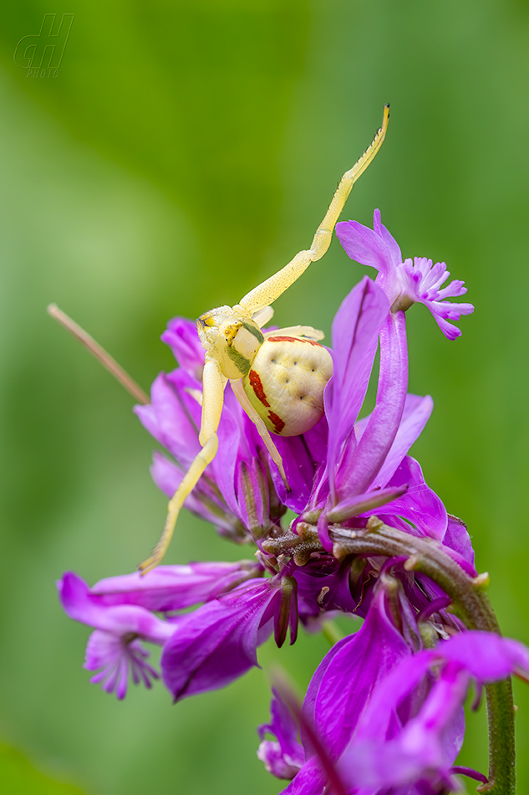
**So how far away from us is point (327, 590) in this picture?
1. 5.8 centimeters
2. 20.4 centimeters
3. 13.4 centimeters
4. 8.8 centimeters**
1

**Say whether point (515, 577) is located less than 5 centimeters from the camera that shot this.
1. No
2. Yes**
1

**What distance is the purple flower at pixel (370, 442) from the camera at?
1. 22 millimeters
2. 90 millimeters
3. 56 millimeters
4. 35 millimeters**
3

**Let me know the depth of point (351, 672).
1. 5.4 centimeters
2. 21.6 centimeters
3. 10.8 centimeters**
1

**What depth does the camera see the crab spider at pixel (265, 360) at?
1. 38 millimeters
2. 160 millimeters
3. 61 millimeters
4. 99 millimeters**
3

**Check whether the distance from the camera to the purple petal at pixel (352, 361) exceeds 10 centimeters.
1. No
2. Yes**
1

